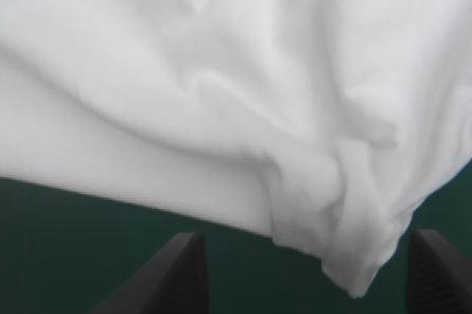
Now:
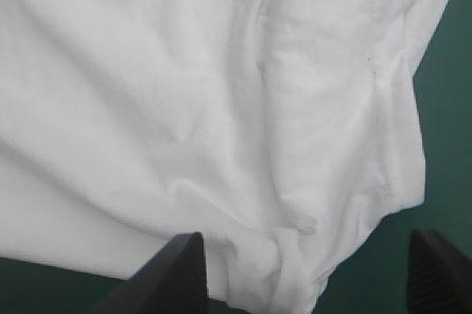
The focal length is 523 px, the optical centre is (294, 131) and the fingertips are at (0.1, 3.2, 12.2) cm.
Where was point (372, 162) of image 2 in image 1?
out of view
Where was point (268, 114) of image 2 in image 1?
out of view
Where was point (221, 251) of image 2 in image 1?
[260, 172]
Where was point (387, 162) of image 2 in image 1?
out of view
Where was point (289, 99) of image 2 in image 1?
out of view
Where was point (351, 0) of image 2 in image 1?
out of view
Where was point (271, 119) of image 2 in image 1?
out of view
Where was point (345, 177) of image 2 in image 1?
[442, 59]
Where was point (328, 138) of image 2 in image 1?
out of view
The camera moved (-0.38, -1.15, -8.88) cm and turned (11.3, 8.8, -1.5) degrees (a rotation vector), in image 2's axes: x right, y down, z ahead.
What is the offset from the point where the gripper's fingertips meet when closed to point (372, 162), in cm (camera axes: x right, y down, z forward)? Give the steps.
In image 1: out of view, so can't triangulate
Depth ≈ 25.8 cm
Right of the camera = (x − centre x) × depth / focal length = (372 − 294) × 25.8 / 523 = 3.8 cm
Down from the camera = (y − centre y) × depth / focal length = (162 − 131) × 25.8 / 523 = 1.5 cm
Offset = (right, down, depth) − fingertips = (3.8, 1.5, 25.8) − (0.1, 3.2, 12.2) = (3.7, -1.7, 13.6) cm
Between the fingers? no
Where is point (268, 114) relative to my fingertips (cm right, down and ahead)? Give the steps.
In image 1: out of view, so can't triangulate
Depth ≈ 26.9 cm
Right of the camera = (x − centre x) × depth / focal length = (268 − 294) × 26.9 / 523 = -1.3 cm
Down from the camera = (y − centre y) × depth / focal length = (114 − 131) × 26.9 / 523 = -0.9 cm
Offset = (right, down, depth) − fingertips = (-1.3, -0.9, 26.9) − (0.1, 3.2, 12.2) = (-1.4, -4.1, 14.7) cm
Between the fingers? no
